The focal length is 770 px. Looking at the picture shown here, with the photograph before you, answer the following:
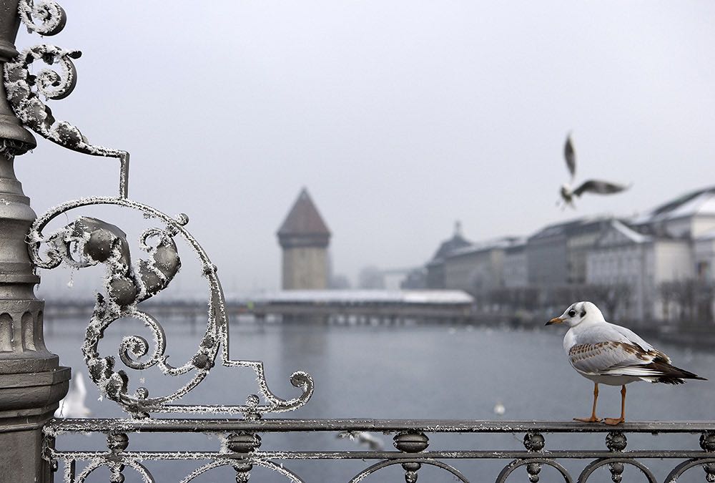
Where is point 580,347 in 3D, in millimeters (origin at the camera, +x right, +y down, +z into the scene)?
(660, 313, 2268)

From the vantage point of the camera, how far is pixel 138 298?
2.03 metres

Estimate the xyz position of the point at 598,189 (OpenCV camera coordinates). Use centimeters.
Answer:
(250, -53, 797)

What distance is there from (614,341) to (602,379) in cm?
12

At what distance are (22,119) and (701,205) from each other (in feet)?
208

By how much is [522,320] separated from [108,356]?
243ft

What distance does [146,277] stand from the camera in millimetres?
2023

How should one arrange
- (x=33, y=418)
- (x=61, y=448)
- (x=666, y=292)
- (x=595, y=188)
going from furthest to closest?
(x=666, y=292) > (x=61, y=448) > (x=595, y=188) > (x=33, y=418)

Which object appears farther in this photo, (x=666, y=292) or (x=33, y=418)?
(x=666, y=292)

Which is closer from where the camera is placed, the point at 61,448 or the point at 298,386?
the point at 298,386

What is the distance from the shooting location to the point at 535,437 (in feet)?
6.92

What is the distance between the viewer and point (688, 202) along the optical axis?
6303cm

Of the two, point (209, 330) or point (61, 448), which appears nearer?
point (209, 330)

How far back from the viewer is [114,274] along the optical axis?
2.00 m

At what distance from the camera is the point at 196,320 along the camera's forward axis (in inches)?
3135

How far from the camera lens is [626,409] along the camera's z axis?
81.6ft

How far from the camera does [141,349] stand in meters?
1.99

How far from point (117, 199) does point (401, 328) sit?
77786 millimetres

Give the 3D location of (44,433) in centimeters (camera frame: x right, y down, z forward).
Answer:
(-80, 49, 196)

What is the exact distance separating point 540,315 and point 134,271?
7587cm

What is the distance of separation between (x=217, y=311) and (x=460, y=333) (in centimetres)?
6922

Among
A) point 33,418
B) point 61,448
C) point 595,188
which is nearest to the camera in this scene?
point 33,418

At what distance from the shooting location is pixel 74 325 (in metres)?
77.1
